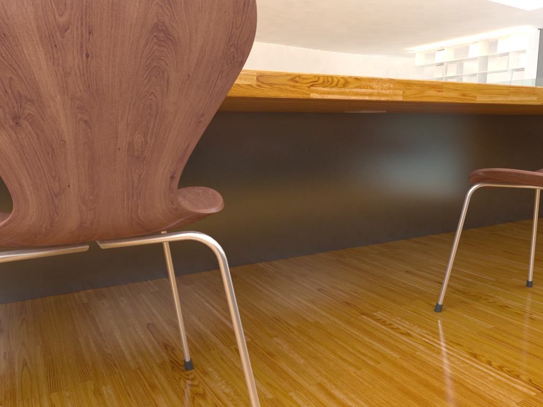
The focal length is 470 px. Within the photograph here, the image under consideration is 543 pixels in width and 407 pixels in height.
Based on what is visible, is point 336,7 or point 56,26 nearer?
point 56,26

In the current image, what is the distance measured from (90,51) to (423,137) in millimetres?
1822

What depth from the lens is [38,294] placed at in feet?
4.63

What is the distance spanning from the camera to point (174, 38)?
53 centimetres

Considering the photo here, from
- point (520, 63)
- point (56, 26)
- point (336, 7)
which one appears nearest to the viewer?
point (56, 26)

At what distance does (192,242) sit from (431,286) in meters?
0.80

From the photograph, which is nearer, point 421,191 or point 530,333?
point 530,333

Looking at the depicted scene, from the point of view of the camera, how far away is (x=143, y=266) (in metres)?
1.55

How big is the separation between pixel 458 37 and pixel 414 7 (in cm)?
262

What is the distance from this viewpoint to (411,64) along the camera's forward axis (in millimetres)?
12993

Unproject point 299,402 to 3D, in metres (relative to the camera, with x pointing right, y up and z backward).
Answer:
(0.05, -0.37, -0.87)

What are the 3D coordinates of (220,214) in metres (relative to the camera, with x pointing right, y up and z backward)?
(-0.18, -0.04, -1.66)

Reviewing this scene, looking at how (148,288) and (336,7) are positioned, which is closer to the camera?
(148,288)

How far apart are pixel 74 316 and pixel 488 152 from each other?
1984 millimetres

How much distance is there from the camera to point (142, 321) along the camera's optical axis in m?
1.24

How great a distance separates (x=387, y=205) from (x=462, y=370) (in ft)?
3.66

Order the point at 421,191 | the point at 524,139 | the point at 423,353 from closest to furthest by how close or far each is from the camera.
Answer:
the point at 423,353 < the point at 421,191 < the point at 524,139

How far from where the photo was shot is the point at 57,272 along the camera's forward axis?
143 cm

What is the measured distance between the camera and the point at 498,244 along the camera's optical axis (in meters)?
2.02

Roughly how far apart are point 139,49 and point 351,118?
1.46 m

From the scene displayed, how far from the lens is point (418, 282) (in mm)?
1534

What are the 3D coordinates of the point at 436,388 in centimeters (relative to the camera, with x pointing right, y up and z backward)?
(32, -36, -91)

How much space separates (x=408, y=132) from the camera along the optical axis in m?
2.04
